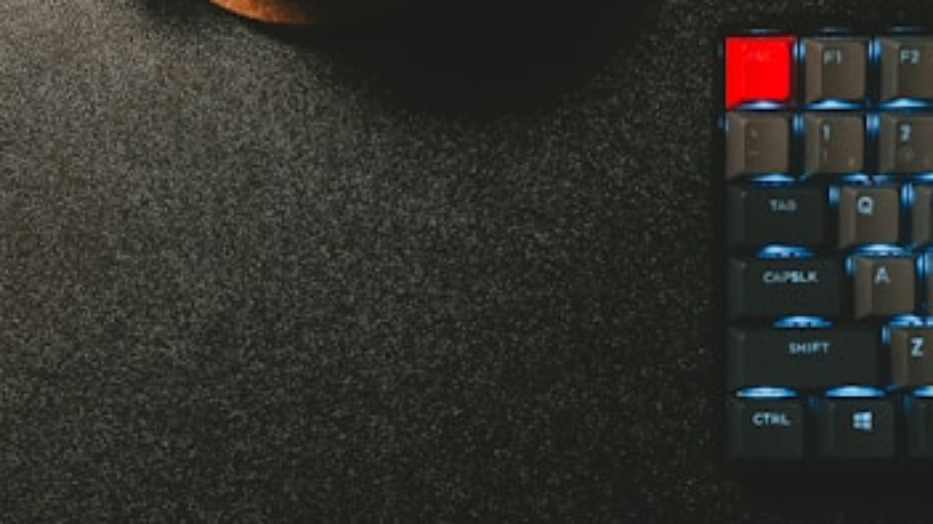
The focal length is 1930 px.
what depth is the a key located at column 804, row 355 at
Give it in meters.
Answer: 0.476 m, roughly.
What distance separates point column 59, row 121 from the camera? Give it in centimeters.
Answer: I'd estimate 51.2 cm.
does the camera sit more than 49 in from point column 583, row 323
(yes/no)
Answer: No
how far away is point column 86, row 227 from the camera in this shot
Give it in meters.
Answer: Point column 86, row 227 sits about 0.510 m away.
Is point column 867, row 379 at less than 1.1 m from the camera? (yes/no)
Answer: Yes
